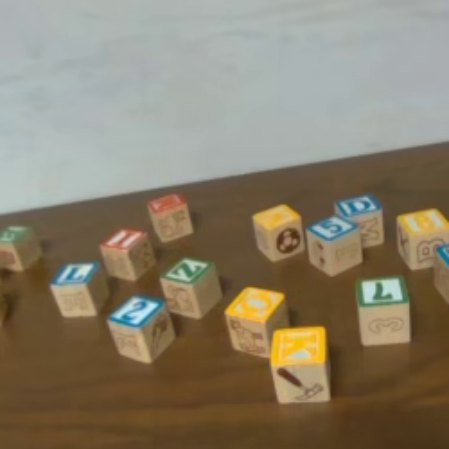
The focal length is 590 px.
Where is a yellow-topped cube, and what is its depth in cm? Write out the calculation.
Location: (257, 311)
Edges: (249, 353), (262, 290)
Size in pixels = √((262 - 249)² + (353 - 290)²) = 64 px
Actual size ≈ 4.1 cm
Distance from the camera = focal length · actual size / size in pixels = 590 · 4.1 / 64 = 37.8 cm
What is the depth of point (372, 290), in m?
0.359
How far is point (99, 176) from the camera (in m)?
0.626
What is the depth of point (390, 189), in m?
0.531
